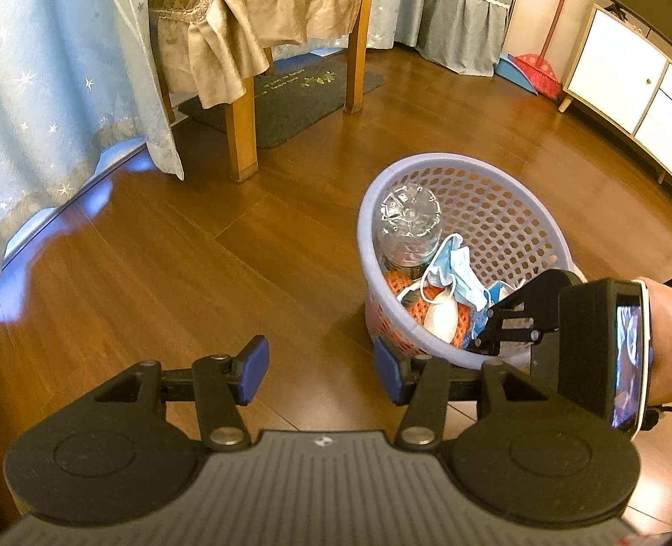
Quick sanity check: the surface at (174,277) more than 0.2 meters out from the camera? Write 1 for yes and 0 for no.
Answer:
1
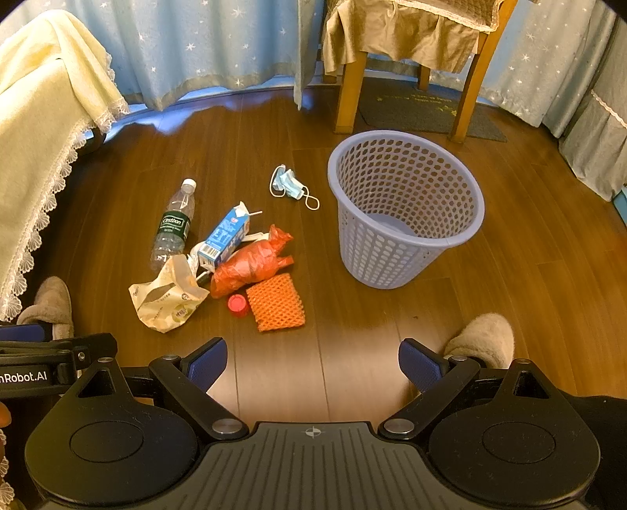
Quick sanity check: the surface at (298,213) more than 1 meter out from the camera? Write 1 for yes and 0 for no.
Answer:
0
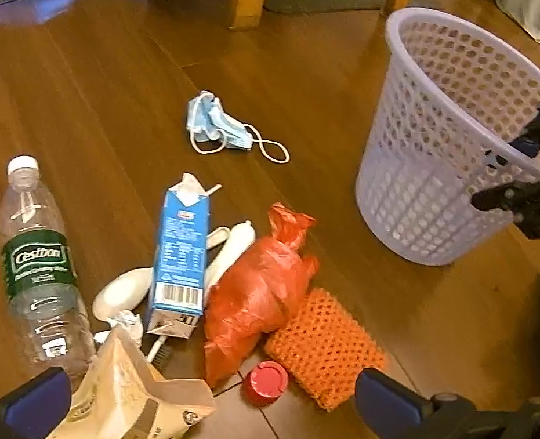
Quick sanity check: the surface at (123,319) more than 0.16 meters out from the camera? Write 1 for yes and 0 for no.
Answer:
1
